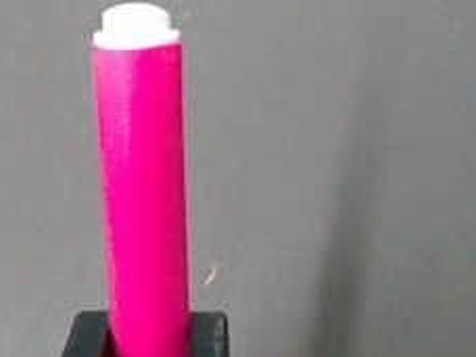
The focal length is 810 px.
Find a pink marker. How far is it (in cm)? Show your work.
Position in the image: (136, 46)
Endpoints: (107, 269), (186, 266)
Span in the image = √((186 − 107)² + (269 − 266)²) = 79 px
Real span ≈ 1.4 cm
Depth = focal length × real span ÷ span in the image = 810 × 1.4 ÷ 79 = 14.4 cm
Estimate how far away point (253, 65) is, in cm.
36.2
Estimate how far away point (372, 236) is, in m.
0.33
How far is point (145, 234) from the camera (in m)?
0.14
